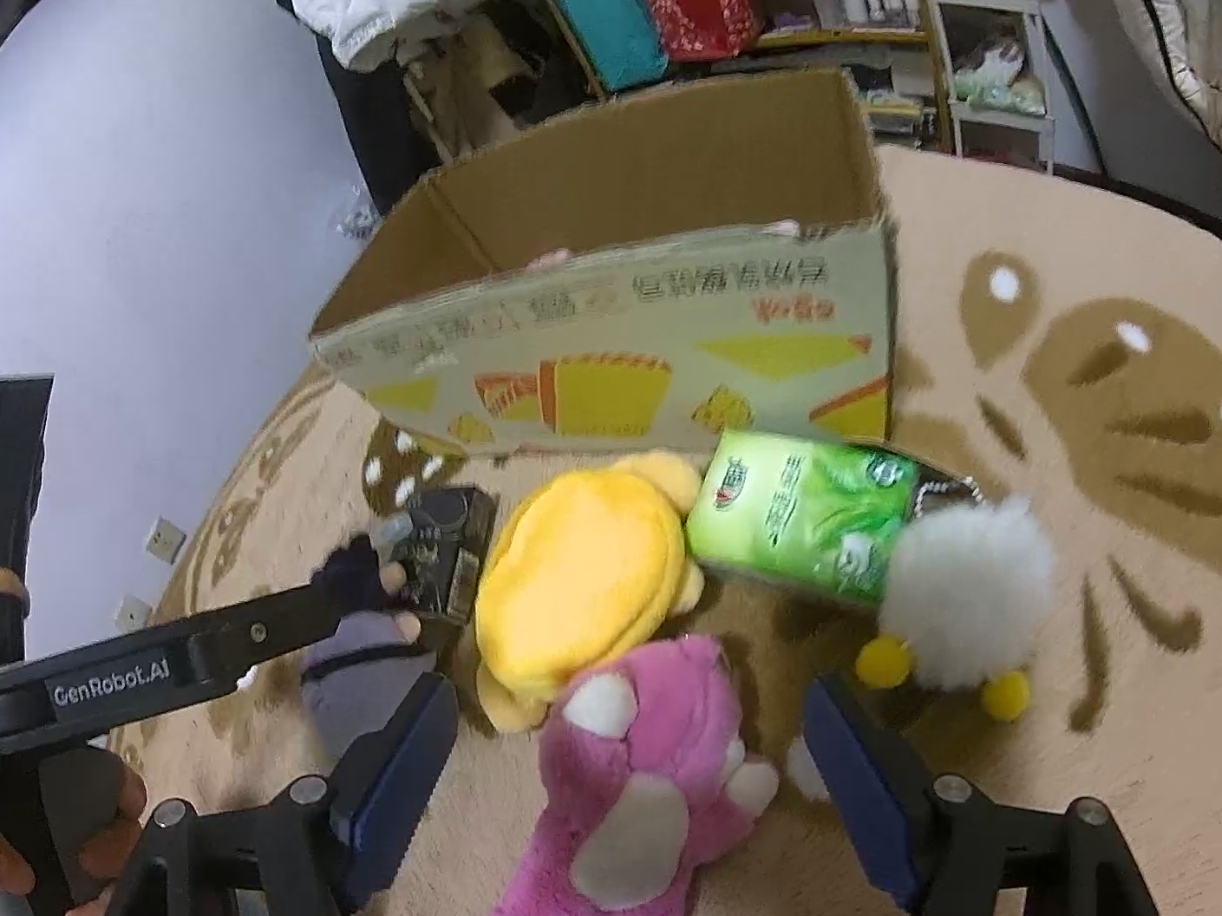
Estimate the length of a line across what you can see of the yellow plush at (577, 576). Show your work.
Real size ≈ 9.9 cm
Edge pixels: (480, 651), (699, 484)
Size in the image = √((699 − 480)² + (651 − 484)²) = 275 px
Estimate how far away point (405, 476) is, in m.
0.303
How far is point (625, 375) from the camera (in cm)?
19.0
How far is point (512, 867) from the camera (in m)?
0.176
